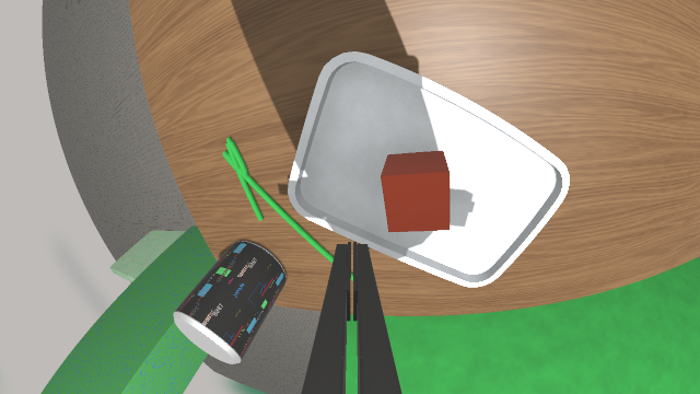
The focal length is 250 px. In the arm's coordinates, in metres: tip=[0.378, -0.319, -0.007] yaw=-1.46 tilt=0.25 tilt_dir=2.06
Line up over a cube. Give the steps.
Cube: pixel (416, 192)
Spot straight below the gripper: (380, 175)
Offset right in the picture ≈ 0.024 m
Offset up in the picture ≈ 0.009 m (as if seen from straight overhead; perspective puts the point's pixel below the landing spot)
Picture right, in the arm's axes = (cos(yaw), sin(yaw)) = (cos(-1.46), sin(-1.46)) = (0.111, -0.994)
Picture up, in the arm's axes = (-sin(yaw), cos(yaw)) = (0.994, 0.111)
Move = offset right · picture right + offset up · picture up = 0.024 · (0.111, -0.994) + 0.009 · (0.994, 0.111) = (0.012, -0.023) m
Goal = tip + move = (0.378, -0.319) + (0.012, -0.023) = (0.390, -0.342) m
Length of the move = √(0.012² + (-0.023)²) = 0.026 m
Lined up before the move (within 0.02 m)? 0.026 ≥ 0.02, so no
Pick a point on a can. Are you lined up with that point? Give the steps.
Can: pixel (232, 301)
Spot straight below the gripper: (380, 175)
Offset right in the picture ≈ -0.106 m
Offset up in the picture ≈ -0.094 m
Picture right, in the arm's axes = (cos(yaw), sin(yaw)) = (cos(-1.46), sin(-1.46)) = (0.111, -0.994)
Picture up, in the arm's axes = (-sin(yaw), cos(yaw)) = (0.994, 0.111)
Move = offset right · picture right + offset up · picture up = -0.106 · (0.111, -0.994) + (-0.094) · (0.994, 0.111) = (-0.105, 0.095) m
Goal = tip + move = (0.378, -0.319) + (-0.105, 0.095) = (0.273, -0.224) m
Length of the move = √((-0.105)² + 0.095²) = 0.142 m
Lined up (within 0.02 m)? 0.142 ≥ 0.02, so no
